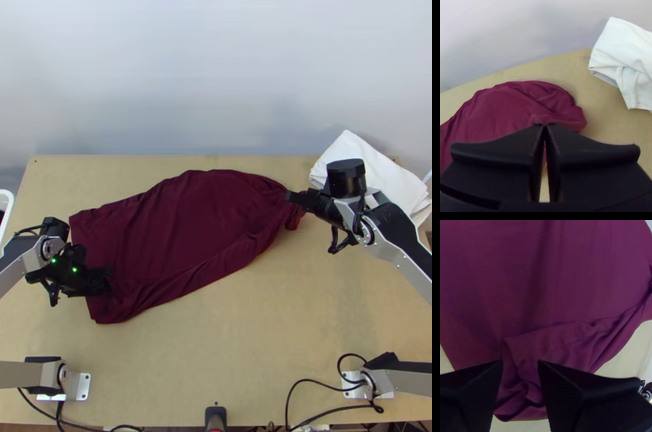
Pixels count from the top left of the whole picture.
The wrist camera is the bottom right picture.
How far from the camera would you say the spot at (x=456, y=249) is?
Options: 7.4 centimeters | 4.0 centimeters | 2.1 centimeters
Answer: 7.4 centimeters
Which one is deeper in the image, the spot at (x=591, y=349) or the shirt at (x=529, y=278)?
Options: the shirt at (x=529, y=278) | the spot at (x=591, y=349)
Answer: the spot at (x=591, y=349)
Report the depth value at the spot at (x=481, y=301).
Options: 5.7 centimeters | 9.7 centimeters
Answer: 9.7 centimeters
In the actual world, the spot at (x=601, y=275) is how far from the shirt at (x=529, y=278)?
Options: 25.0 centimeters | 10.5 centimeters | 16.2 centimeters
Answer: 10.5 centimeters
